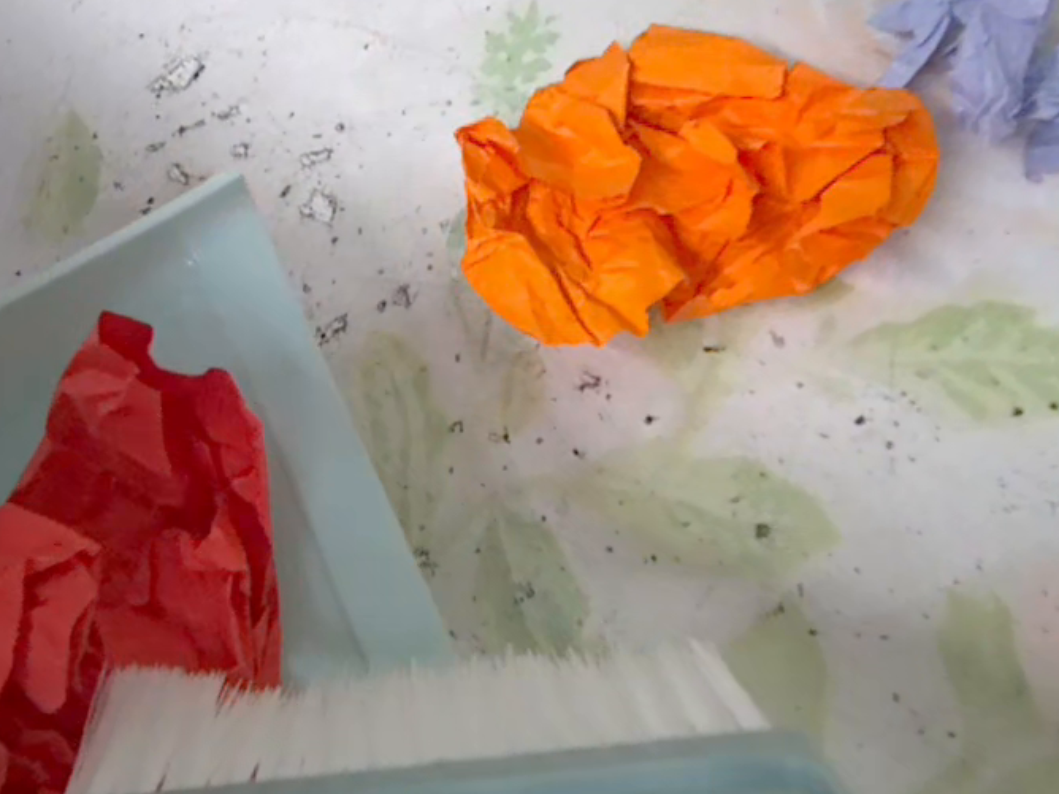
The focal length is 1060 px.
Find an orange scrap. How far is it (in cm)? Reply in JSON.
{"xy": [693, 178], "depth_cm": 25.8}
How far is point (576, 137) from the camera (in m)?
0.272
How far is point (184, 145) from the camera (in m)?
0.321
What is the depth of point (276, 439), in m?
0.220
